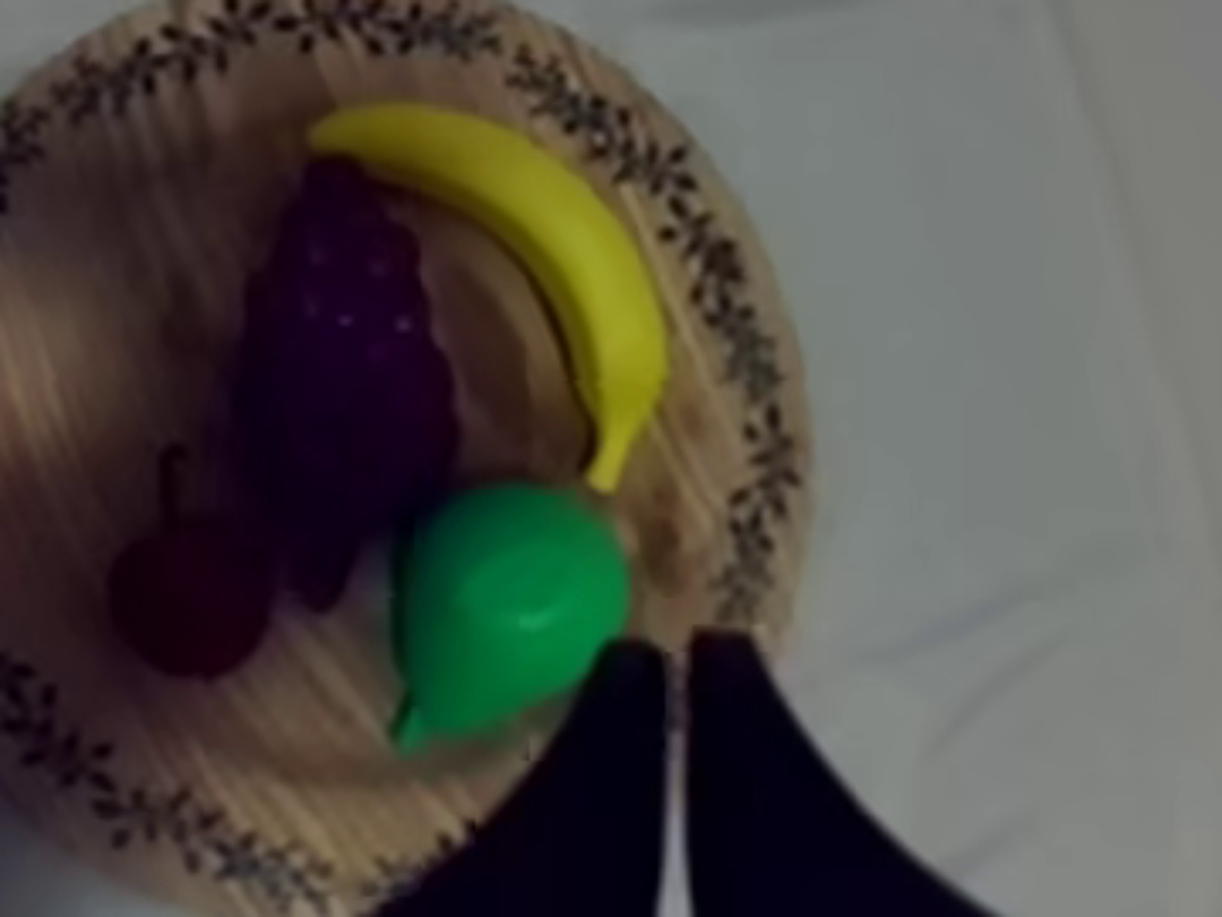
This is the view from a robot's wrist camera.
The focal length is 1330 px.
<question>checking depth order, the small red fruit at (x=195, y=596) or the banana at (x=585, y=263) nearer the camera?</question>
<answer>the small red fruit</answer>
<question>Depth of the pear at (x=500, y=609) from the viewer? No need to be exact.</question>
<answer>36cm</answer>
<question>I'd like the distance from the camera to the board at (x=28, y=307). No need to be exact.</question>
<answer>35cm</answer>
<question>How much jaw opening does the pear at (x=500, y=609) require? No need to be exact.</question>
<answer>7cm</answer>
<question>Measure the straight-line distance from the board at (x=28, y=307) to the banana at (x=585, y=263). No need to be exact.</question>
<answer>17cm</answer>
